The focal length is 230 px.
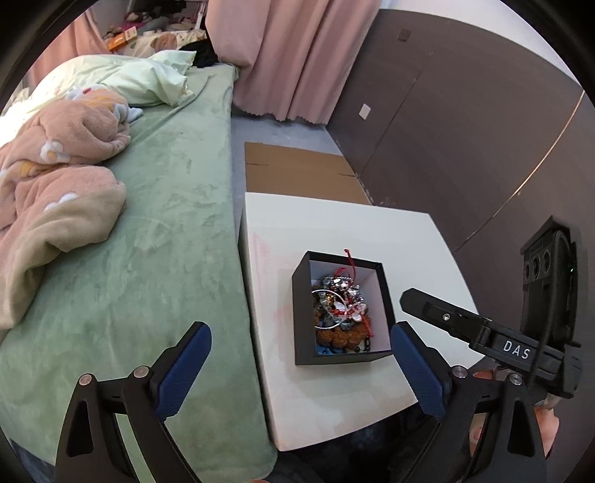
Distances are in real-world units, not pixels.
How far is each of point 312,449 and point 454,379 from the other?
0.669 metres

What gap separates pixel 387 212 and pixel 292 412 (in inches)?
16.08

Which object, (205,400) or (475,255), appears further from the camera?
(475,255)

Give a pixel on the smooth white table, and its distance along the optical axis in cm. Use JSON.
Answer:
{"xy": [335, 223], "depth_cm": 38.1}

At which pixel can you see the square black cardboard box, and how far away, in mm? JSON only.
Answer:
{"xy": [303, 319], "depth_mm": 233}

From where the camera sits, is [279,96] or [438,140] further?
[279,96]

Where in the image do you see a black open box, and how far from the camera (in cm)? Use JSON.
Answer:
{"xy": [341, 357], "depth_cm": 20.7}

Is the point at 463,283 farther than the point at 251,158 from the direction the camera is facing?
No

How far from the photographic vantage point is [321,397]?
220mm

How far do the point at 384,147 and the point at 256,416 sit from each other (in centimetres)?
129.1

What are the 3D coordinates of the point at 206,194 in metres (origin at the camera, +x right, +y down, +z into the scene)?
(-0.148, -0.102, 0.336)

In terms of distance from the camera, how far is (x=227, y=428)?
17.6cm

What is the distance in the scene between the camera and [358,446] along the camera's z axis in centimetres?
51.5

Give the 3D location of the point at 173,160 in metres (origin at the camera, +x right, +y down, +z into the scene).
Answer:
(-0.238, -0.185, 0.358)

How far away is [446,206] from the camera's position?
0.776 meters

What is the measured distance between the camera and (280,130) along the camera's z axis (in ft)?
4.765

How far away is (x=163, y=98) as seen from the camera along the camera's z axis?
436 mm

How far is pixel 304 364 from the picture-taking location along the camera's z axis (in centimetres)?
23.2

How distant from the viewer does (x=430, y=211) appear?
0.857 metres

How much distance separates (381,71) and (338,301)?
1.461m
